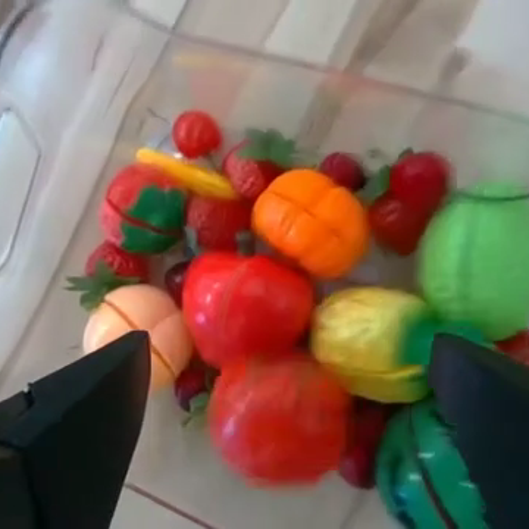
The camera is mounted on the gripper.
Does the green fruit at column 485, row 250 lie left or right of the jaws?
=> right
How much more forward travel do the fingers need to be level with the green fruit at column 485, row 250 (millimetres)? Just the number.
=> 80
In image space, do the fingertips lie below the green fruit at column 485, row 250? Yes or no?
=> yes
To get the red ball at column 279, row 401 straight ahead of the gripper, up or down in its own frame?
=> down
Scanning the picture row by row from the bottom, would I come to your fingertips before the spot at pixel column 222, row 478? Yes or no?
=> no
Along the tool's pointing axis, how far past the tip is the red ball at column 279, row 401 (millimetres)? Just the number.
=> 59
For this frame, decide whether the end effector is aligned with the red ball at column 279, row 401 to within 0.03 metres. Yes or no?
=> no
